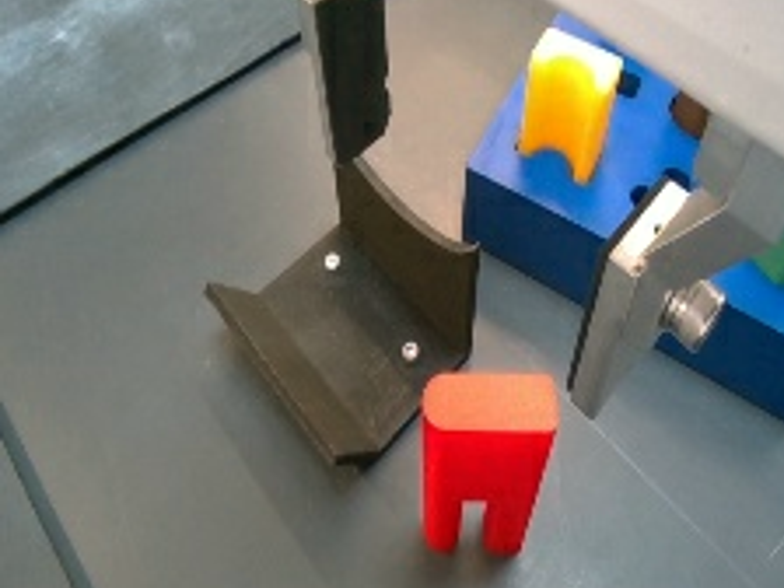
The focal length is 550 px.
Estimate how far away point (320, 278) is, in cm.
36.0
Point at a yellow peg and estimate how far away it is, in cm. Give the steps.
Position in the image: (572, 85)
Opposite edges: (525, 95), (606, 116)
Apparent size = sqrt((606 - 525)**2 + (116 - 95)**2) = 84 px
Actual size ~ 4.9 cm
Depth = focal length * actual size / apparent size = 550 * 4.9 / 84 = 32.1 cm
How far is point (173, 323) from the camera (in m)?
0.350
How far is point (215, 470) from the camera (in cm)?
30.6
